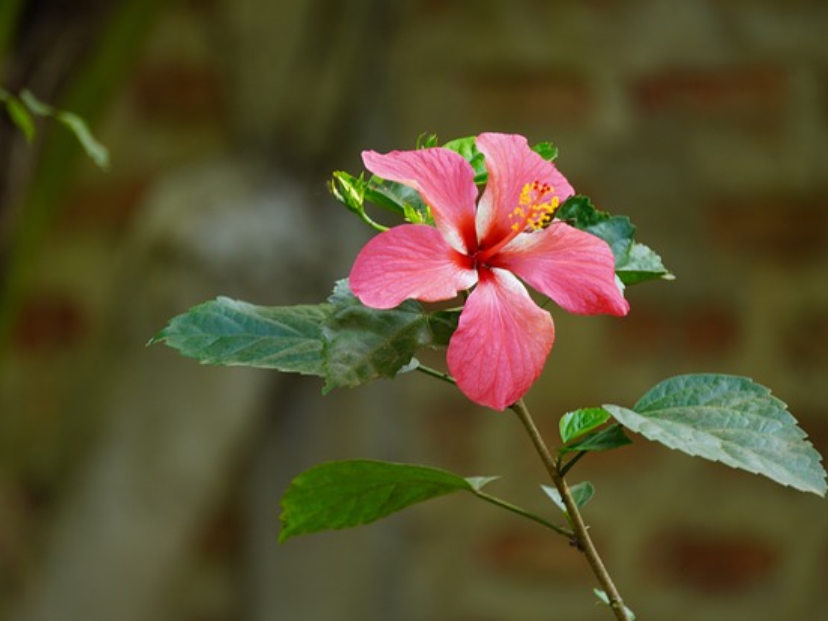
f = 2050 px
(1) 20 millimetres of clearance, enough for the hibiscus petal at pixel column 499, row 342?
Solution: no
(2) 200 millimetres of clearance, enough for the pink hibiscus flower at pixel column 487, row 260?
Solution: yes
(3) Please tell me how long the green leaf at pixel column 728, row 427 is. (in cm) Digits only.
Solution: 9.0
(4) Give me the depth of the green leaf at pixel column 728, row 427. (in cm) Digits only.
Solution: 79.2
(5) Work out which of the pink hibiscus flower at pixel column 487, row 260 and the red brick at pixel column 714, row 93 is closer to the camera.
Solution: pink hibiscus flower
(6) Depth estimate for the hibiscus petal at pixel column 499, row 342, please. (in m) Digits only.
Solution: 0.758
